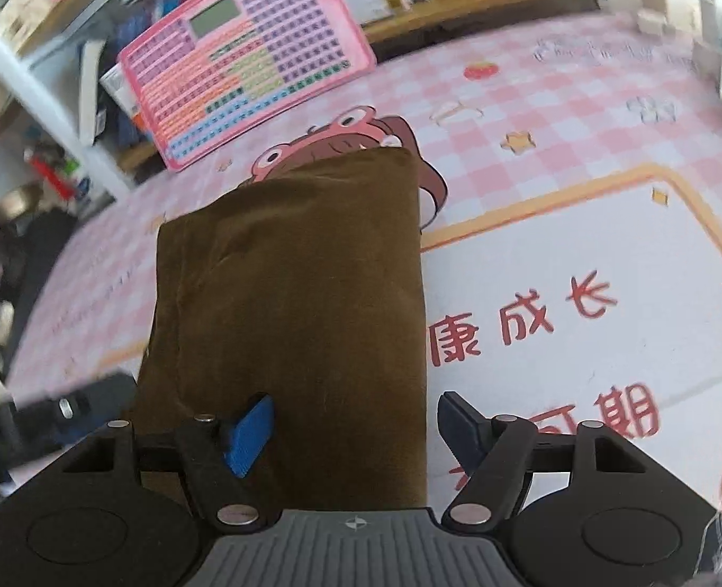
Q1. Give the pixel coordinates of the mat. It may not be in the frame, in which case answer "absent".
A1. (605, 112)

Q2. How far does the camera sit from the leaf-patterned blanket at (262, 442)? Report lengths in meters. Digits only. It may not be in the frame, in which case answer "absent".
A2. absent

